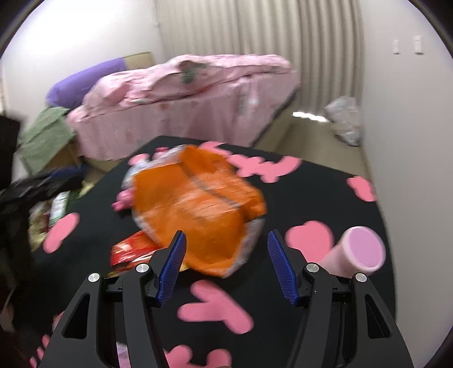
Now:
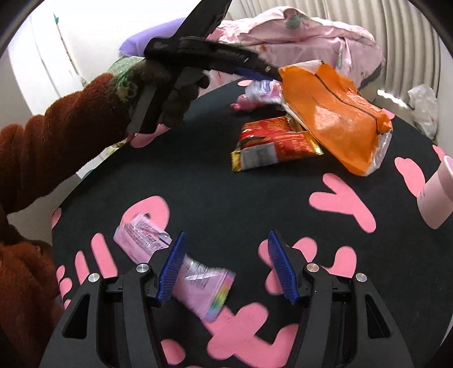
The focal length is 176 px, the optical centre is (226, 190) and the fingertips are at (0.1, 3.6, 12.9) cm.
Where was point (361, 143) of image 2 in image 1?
[220, 243]
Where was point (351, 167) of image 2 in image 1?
[210, 272]
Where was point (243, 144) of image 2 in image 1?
[114, 269]
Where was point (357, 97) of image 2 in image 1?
[225, 178]
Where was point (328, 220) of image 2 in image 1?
[198, 329]
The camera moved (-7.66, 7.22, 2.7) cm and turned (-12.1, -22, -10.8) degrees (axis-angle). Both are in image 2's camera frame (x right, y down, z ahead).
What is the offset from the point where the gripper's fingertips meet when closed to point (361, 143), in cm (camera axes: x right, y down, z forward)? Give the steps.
Match in image 1: (220, 243)
Lens distortion: too large to triangulate
Depth ≈ 12.4 cm
Right of the camera ≈ 12.5 cm
Down from the camera ≈ -4.3 cm
Offset = (right, down, depth) - fingertips = (12.5, -4.3, 12.4) - (0.1, 3.6, 12.9) = (12.4, -7.9, -0.5) cm
Is that point where the fingertips would close? no
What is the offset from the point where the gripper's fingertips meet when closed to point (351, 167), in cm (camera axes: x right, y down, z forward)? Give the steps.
Match in image 1: (210, 272)
Lens distortion: too large to triangulate
Depth ≈ 13.3 cm
Right of the camera ≈ 11.7 cm
Down from the camera ≈ -2.1 cm
Offset = (right, down, depth) - fingertips = (11.7, -2.1, 13.3) - (0.1, 3.6, 12.9) = (11.6, -5.7, 0.4) cm
Is that point where the fingertips would close? no
